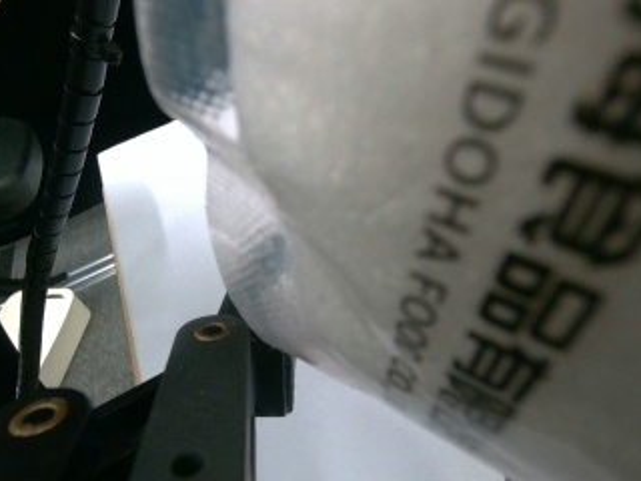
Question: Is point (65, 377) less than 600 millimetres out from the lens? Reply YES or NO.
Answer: NO

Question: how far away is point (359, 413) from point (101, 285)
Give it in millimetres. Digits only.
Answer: 1182

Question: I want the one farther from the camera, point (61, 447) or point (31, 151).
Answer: point (31, 151)

